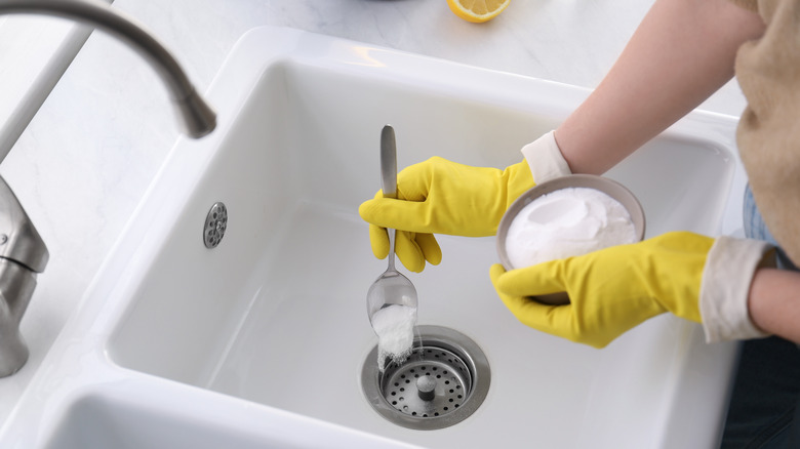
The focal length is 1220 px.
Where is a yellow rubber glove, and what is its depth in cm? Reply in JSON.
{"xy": [610, 287], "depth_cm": 93.9}
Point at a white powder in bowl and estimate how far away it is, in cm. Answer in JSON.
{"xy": [567, 227], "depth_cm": 97.6}
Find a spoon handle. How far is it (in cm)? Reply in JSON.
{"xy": [389, 178], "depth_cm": 106.3}
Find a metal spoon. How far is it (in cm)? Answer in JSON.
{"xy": [392, 277], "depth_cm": 114.6}
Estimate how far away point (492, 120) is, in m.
1.173
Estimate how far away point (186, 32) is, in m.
1.236
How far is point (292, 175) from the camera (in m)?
1.283
